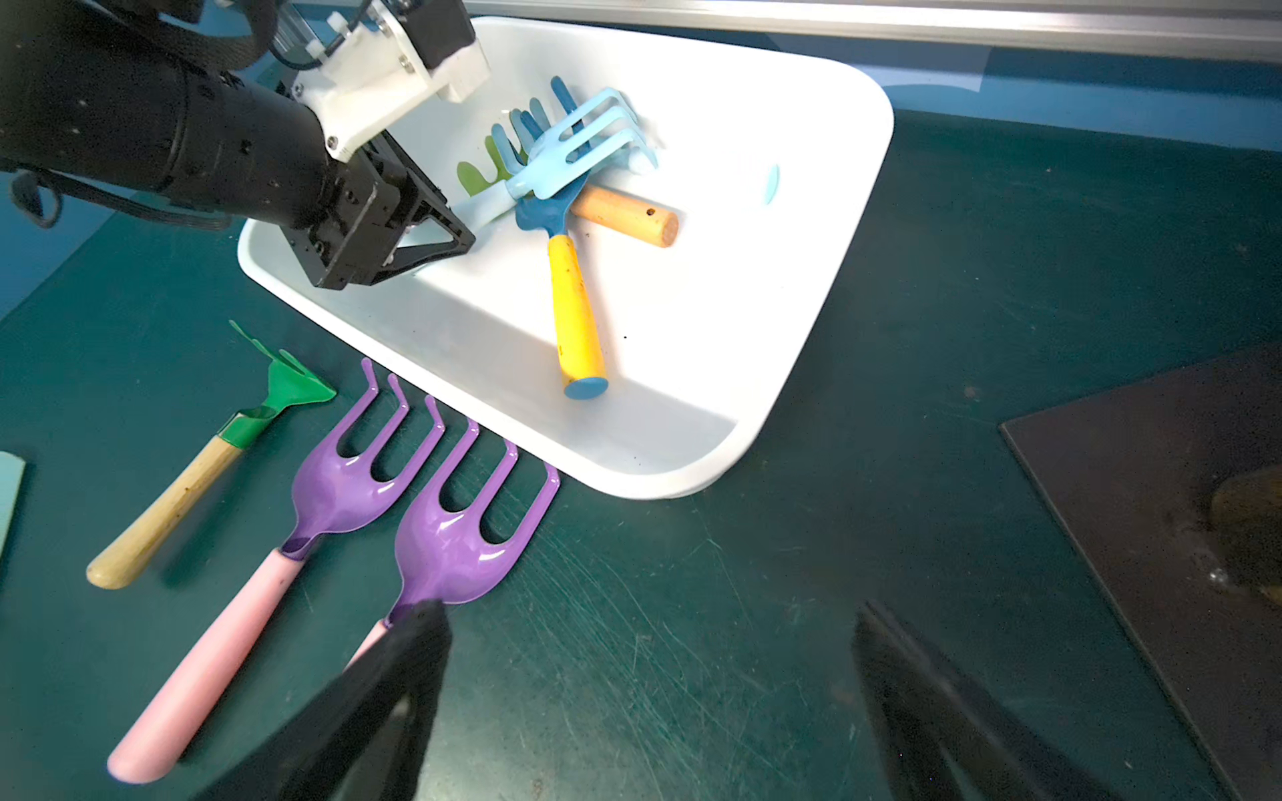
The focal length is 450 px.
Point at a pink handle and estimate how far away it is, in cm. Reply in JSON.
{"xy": [175, 713], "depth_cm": 22.1}
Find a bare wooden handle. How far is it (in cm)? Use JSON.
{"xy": [652, 223], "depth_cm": 30.1}
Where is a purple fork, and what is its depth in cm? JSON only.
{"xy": [451, 565], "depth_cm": 23.7}
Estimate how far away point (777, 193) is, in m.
0.30
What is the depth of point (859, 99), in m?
0.24
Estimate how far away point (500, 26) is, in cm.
33.9
